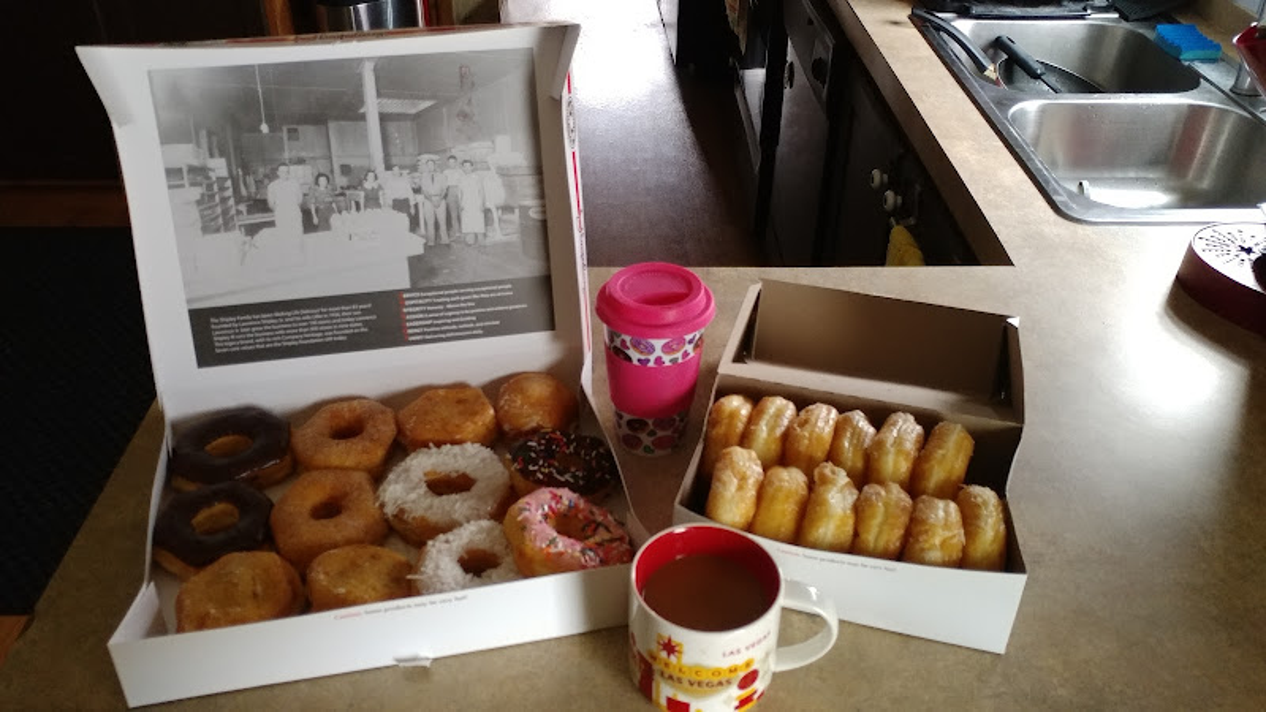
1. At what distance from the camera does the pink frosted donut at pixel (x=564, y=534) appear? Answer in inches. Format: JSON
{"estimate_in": 43.1}
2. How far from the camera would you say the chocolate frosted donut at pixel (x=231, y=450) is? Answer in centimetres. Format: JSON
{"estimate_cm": 120.2}
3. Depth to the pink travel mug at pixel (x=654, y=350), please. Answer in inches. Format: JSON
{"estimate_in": 44.6}
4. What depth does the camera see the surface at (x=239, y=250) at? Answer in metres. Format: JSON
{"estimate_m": 1.173}
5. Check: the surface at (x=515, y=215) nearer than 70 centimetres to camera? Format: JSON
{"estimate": false}
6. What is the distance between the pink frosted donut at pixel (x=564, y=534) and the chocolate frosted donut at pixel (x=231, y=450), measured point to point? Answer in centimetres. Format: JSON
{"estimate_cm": 28.6}
